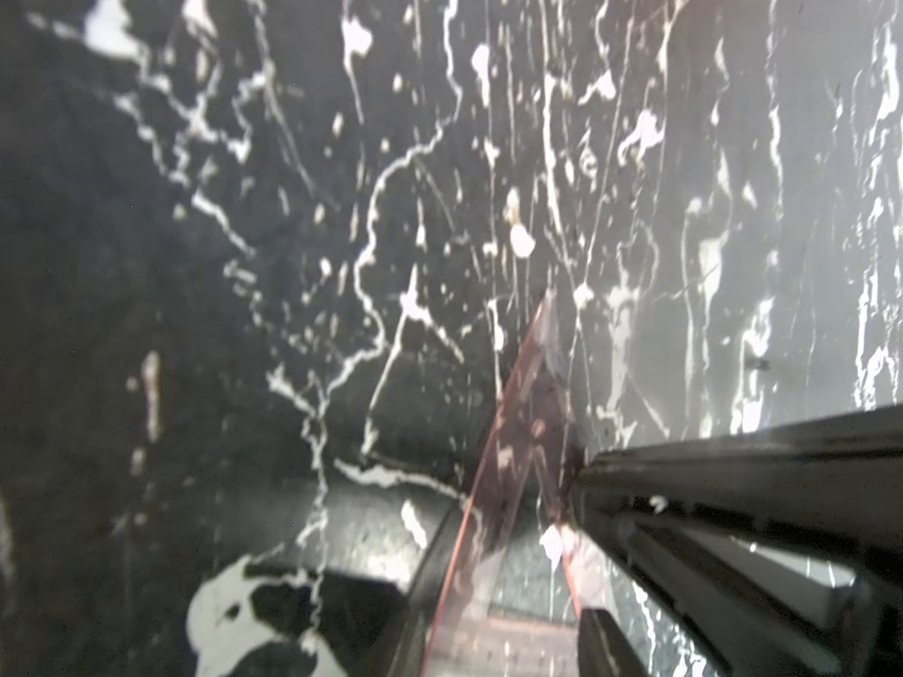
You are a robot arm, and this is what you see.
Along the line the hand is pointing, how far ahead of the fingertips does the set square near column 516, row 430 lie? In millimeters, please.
30
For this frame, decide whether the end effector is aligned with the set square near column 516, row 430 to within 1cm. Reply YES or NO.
NO.
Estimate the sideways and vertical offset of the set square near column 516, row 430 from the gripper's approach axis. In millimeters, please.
right by 3, then up by 28
